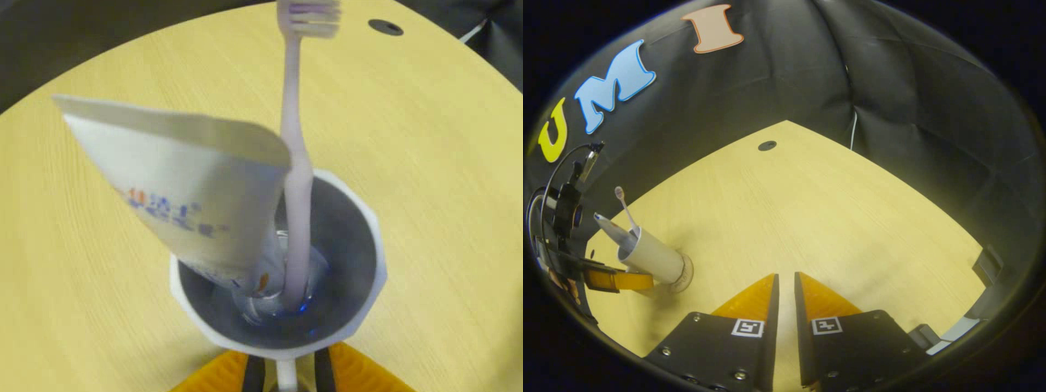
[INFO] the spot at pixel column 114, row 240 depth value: 230 mm
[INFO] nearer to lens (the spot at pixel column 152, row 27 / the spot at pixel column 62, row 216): the spot at pixel column 62, row 216
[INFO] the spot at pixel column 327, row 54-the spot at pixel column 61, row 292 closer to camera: the spot at pixel column 61, row 292
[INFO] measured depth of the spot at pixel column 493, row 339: 177 mm
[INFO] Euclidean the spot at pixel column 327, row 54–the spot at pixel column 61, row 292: 414 mm
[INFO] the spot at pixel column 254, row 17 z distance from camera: 359 mm
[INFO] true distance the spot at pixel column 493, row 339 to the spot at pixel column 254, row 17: 544 mm
